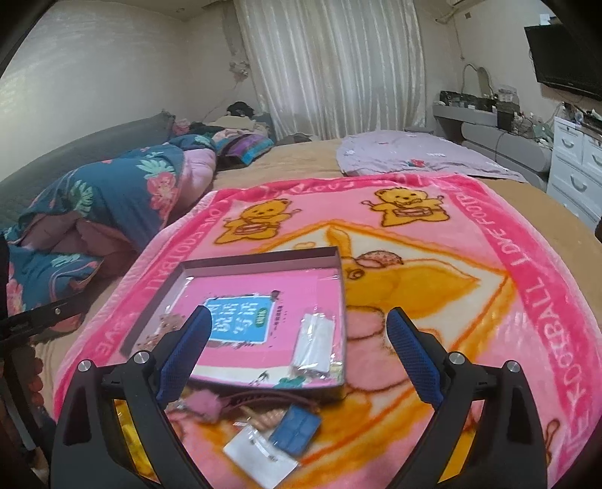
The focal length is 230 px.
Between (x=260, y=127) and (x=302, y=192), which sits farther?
(x=260, y=127)

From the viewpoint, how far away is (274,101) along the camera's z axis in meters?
2.307

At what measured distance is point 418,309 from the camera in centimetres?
26.5

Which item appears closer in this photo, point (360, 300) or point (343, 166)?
point (360, 300)

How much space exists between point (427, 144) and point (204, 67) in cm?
271.5

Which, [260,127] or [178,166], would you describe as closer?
[178,166]

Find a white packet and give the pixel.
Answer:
(259,457)

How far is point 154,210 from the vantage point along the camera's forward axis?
54.6 cm

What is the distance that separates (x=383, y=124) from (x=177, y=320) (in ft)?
9.187

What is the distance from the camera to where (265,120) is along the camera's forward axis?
7.612ft

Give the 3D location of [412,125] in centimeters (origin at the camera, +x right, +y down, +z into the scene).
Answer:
(136.0, -146.2, 224.3)

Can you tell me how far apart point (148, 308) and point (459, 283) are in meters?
0.487

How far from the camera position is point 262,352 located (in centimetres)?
25.8

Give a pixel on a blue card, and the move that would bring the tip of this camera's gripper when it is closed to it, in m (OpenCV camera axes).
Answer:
(295, 429), offset (-0.004, 0.119, 0.022)

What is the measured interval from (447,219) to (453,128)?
248.3 cm

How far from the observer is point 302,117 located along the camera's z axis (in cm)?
240.5

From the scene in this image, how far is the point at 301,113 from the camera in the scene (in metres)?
2.378

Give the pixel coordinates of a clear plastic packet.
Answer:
(313,344)

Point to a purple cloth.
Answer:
(413, 152)

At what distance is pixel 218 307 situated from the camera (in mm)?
337

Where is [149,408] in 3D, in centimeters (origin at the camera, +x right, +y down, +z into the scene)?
(-4.3, 4.6, 4.3)
